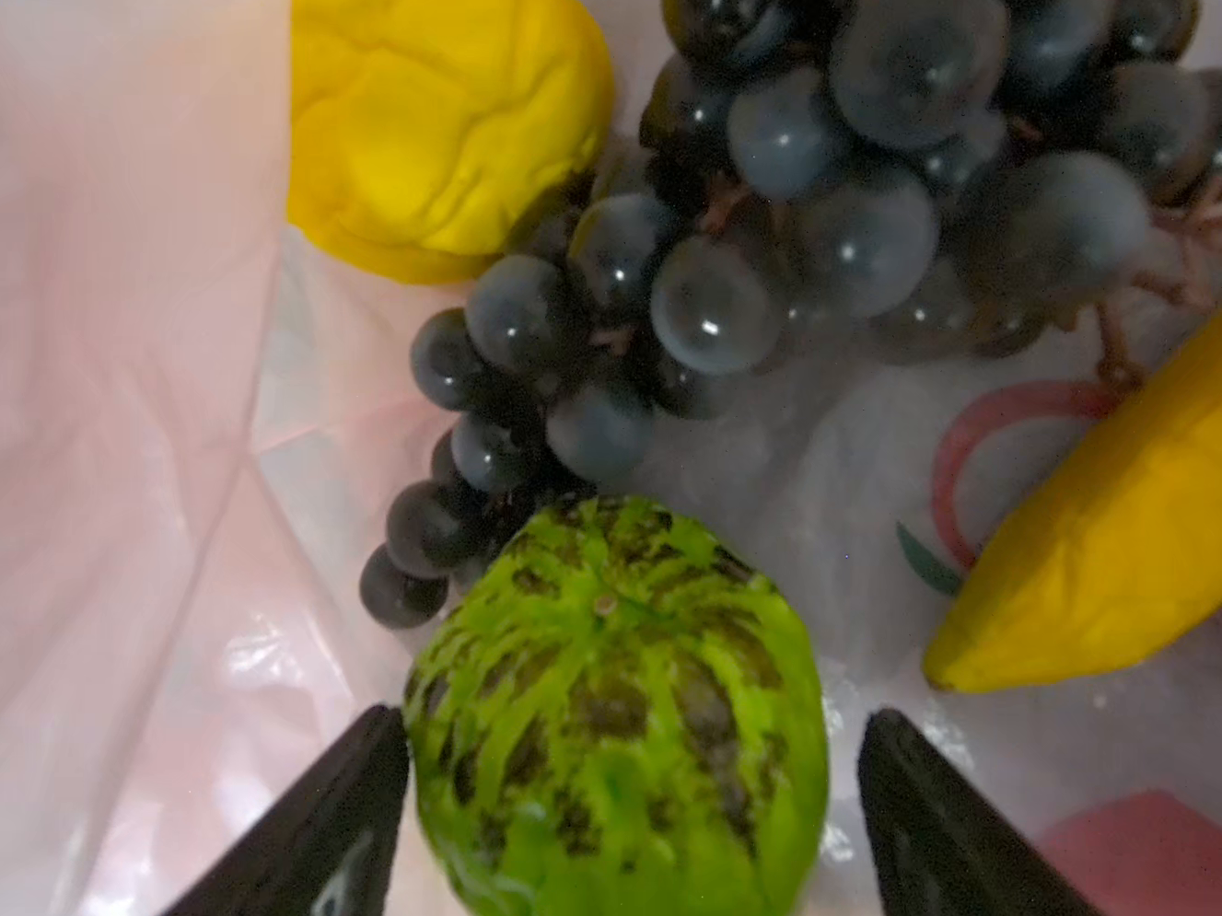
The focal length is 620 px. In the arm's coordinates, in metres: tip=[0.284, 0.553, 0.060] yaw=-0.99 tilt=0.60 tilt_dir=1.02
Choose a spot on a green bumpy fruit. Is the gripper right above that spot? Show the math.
Green bumpy fruit: pixel (621, 786)
Spot straight below the gripper: (627, 736)
Offset right in the image: about 0.007 m
Offset up in the image: about 0.006 m, ignoring height (the point only appears below the landing spot because of the viewpoint)
Image right, in the arm's axes = (cos(yaw), sin(yaw)) = (cos(-0.99), sin(-0.99)) = (0.549, -0.836)
Image up, in the arm's axes = (-sin(yaw), cos(yaw)) = (0.836, 0.549)
Move = offset right * image right + offset up * image up = 0.007 * (0.549, -0.836) + 0.006 * (0.836, 0.549) = (0.009, -0.003) m
Goal = tip + move = (0.284, 0.553) + (0.009, -0.003) = (0.293, 0.550) m
Length of the move = sqrt(0.009^2 + (-0.003)^2) = 0.009 m
Lined up (within 0.02 m)? 0.009 < 0.02, so yes
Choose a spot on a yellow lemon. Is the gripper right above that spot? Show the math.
Yellow lemon: pixel (448, 50)
Spot straight below the gripper: (627, 736)
Offset right in the image: about -0.029 m
Offset up in the image: about 0.102 m
Image right, in the arm's axes = (cos(yaw), sin(yaw)) = (cos(-0.99), sin(-0.99)) = (0.549, -0.836)
Image up, in the arm's axes = (-sin(yaw), cos(yaw)) = (0.836, 0.549)
Move = offset right * image right + offset up * image up = -0.029 * (0.549, -0.836) + 0.102 * (0.836, 0.549) = (0.069, 0.080) m
Goal = tip + move = (0.284, 0.553) + (0.069, 0.080) = (0.353, 0.633) m
Length of the move = sqrt(0.069^2 + 0.080^2) = 0.106 m
Lined up (within 0.02 m)? 0.106 >= 0.02, so no
